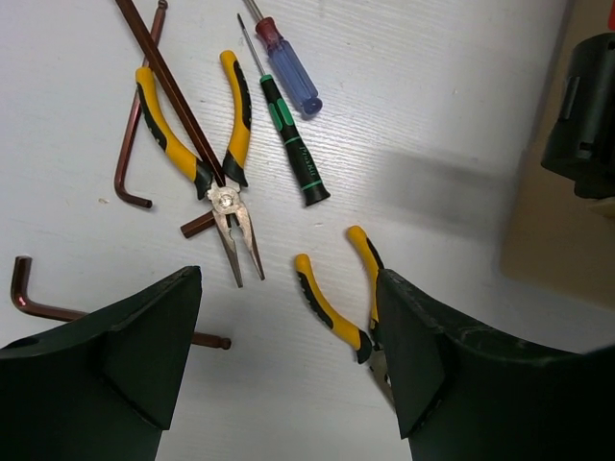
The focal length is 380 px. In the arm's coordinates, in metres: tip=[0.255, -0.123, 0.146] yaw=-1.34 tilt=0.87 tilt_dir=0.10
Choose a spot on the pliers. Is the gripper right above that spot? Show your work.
Pliers: pixel (225, 197)
Going straight down, the gripper lands at: (267, 252)
Gap right in the picture ≈ -0.031 m
Gap up in the picture ≈ 0.040 m
Picture right, in the arm's axes = (cos(yaw), sin(yaw)) = (cos(-1.34), sin(-1.34)) = (0.229, -0.973)
Picture up, in the arm's axes = (-sin(yaw), cos(yaw)) = (0.973, 0.229)
Move = gap right × picture right + gap up × picture up = -0.031 × (0.229, -0.973) + 0.040 × (0.973, 0.229) = (0.032, 0.039) m
New position = tip + move = (0.255, -0.123) + (0.032, 0.039) = (0.287, -0.084) m
Length of the move = √(0.032² + 0.039²) = 0.050 m
Lined up (within 0.02 m)? 0.050 ≥ 0.02, so no
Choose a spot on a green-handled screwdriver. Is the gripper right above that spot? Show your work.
Green-handled screwdriver: pixel (302, 162)
Going straight down, the gripper lands at: (267, 252)
Gap right in the picture ≈ 0.024 m
Gap up in the picture ≈ 0.065 m
Picture right, in the arm's axes = (cos(yaw), sin(yaw)) = (cos(-1.34), sin(-1.34)) = (0.229, -0.973)
Picture up, in the arm's axes = (-sin(yaw), cos(yaw)) = (0.973, 0.229)
Move = gap right × picture right + gap up × picture up = 0.024 × (0.229, -0.973) + 0.065 × (0.973, 0.229) = (0.069, -0.008) m
New position = tip + move = (0.255, -0.123) + (0.069, -0.008) = (0.324, -0.131) m
Length of the move = √(0.069² + (-0.008)²) = 0.069 m
Lined up (within 0.02 m)? 0.069 ≥ 0.02, so no
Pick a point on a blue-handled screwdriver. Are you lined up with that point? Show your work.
Blue-handled screwdriver: pixel (289, 69)
Going straight down, the gripper lands at: (267, 252)
Gap right in the picture ≈ 0.014 m
Gap up in the picture ≈ 0.131 m
Picture right, in the arm's axes = (cos(yaw), sin(yaw)) = (cos(-1.34), sin(-1.34)) = (0.229, -0.973)
Picture up, in the arm's axes = (-sin(yaw), cos(yaw)) = (0.973, 0.229)
Move = gap right × picture right + gap up × picture up = 0.014 × (0.229, -0.973) + 0.131 × (0.973, 0.229) = (0.131, 0.016) m
New position = tip + move = (0.255, -0.123) + (0.131, 0.016) = (0.386, -0.107) m
Length of the move = √(0.131² + 0.016²) = 0.132 m
Lined up (within 0.02 m)? 0.132 ≥ 0.02, so no
